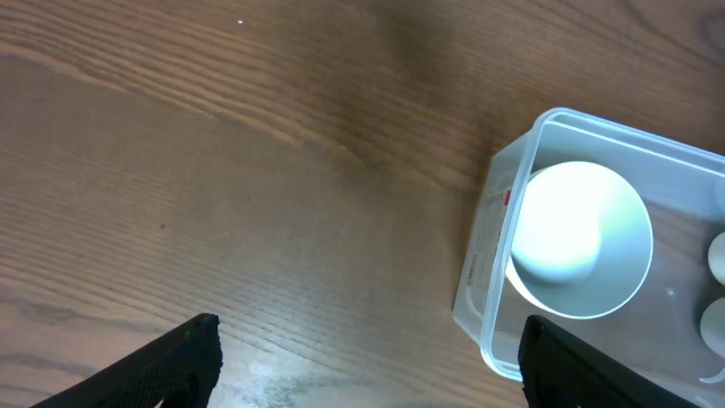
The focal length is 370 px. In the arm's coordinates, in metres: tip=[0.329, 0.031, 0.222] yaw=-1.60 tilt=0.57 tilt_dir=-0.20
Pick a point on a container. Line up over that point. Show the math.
Container: pixel (646, 334)
Spot straight below the gripper: (335, 270)
Gap right in the picture ~ 0.295 m
Gap up in the picture ~ -0.061 m
Picture right, in the arm's axes = (cos(yaw), sin(yaw)) = (cos(-1.60), sin(-1.60)) = (-0.029, -1.000)
Picture up, in the arm's axes = (-sin(yaw), cos(yaw)) = (1.000, -0.029)
Move = gap right * picture right + gap up * picture up = 0.295 * (-0.029, -1.000) + (-0.061) * (1.000, -0.029) = (-0.070, -0.293) m
Goal = tip + move = (0.329, 0.031) + (-0.070, -0.293) = (0.259, -0.262) m
Length of the move = sqrt((-0.070)**2 + (-0.293)**2) = 0.301 m
Lined up already (within 0.02 m)? 0.301 >= 0.02, so no
